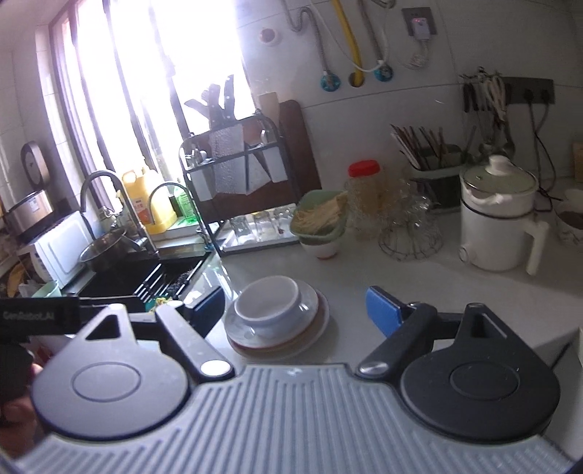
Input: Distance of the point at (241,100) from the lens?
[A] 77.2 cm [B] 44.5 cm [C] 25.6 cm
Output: [A]
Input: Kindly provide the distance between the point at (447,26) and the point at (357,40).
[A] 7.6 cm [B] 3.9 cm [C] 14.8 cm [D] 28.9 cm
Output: [D]
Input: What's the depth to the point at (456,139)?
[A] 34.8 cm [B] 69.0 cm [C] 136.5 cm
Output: [B]
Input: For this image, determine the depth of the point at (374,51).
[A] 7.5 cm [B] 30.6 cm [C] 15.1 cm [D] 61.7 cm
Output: [D]
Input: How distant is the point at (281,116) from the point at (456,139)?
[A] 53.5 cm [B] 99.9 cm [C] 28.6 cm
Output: [A]
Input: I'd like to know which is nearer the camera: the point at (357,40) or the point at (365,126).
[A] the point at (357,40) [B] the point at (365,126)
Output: [A]
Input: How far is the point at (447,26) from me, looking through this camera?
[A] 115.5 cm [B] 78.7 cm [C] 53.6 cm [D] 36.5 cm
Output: [C]
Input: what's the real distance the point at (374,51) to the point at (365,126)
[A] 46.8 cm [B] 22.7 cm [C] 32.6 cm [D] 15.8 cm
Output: [B]
